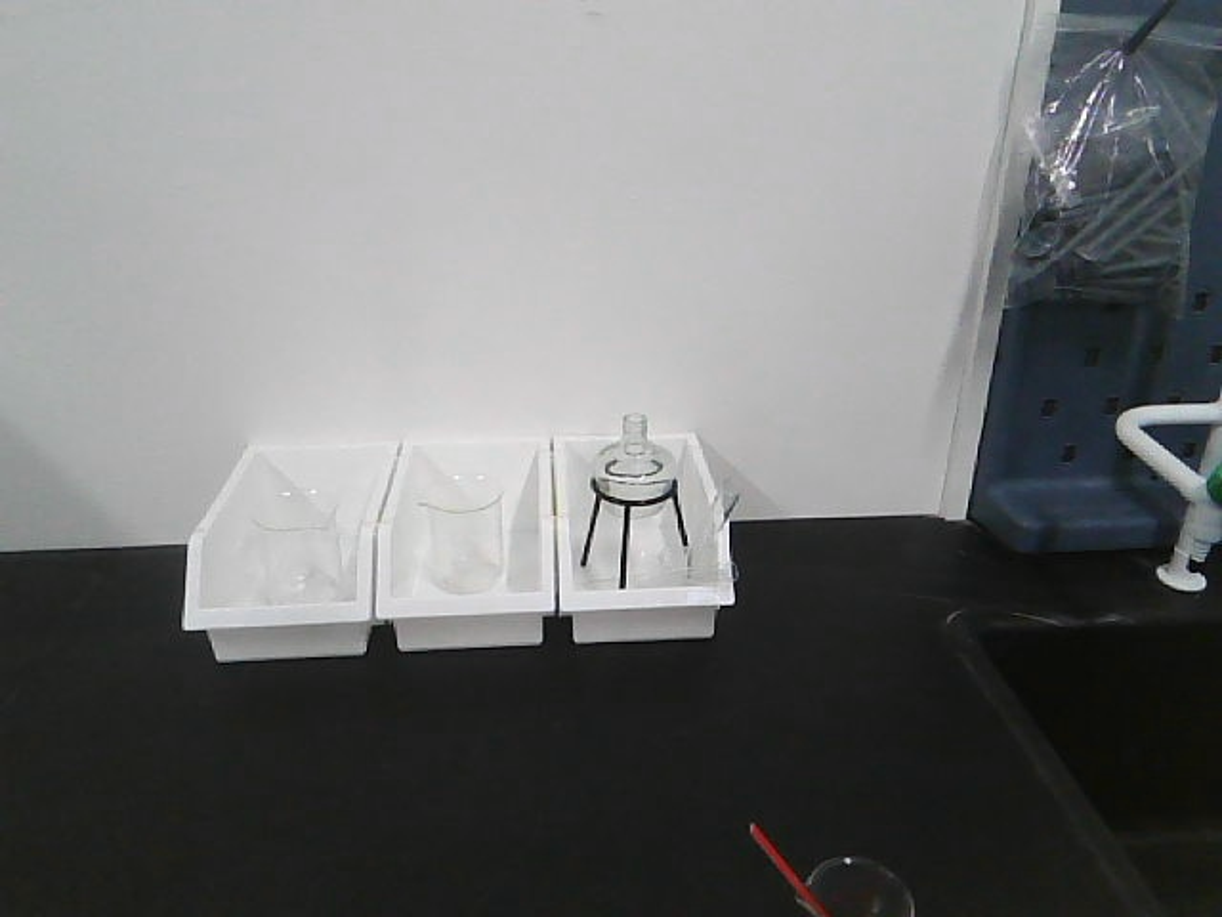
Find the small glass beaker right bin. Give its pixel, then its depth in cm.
(709, 562), 84.0 cm
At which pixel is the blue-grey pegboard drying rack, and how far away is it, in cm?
(1054, 474), 104.9 cm
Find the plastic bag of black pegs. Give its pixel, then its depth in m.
(1121, 119), 0.861 m
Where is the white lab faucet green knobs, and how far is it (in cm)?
(1173, 472), 77.1 cm
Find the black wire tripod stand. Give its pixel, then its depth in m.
(627, 505), 0.867 m
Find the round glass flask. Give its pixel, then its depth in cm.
(632, 478), 87.5 cm
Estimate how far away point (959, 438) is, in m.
1.041
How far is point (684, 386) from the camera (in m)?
0.993
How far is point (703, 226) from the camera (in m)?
0.925
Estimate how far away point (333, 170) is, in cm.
87.8
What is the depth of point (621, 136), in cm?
88.4
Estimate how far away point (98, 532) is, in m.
1.010
